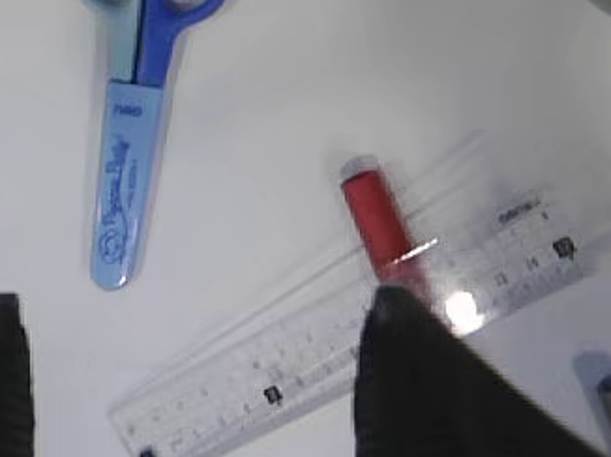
### How would the gripper need to translate, in its own coordinates, for its tips to touch the ruler?
right: 19 mm, down: 128 mm, forward: 136 mm

### sideways offset the scissors @ (x=149, y=19) vs gripper
left: 9 mm

### what is distance of the scissors @ (x=149, y=19) to the camera
about 290 mm

